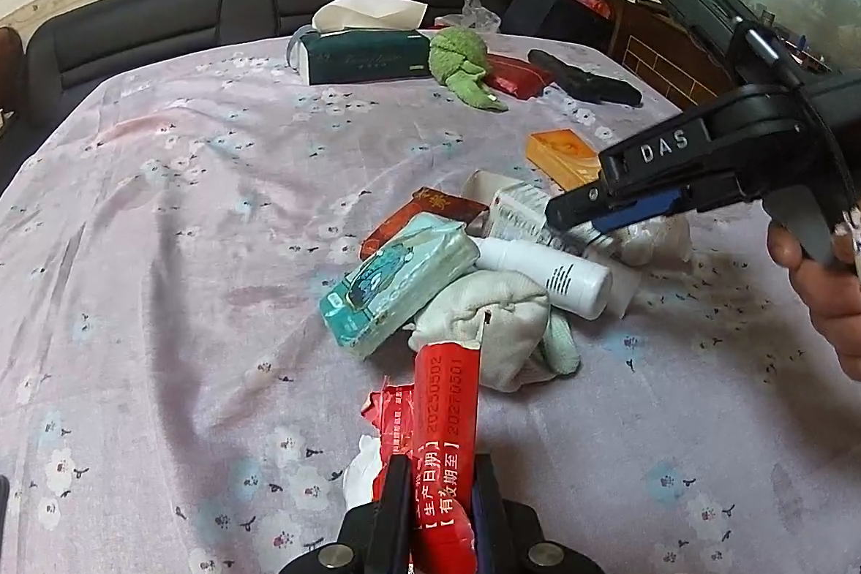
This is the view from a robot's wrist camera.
Judging from the image, the tissue box located at (380,295) is about 77 mm long.
In the depth comparison of the green cloth located at (457,58) and the tissue box located at (380,295), the closer one is the tissue box.
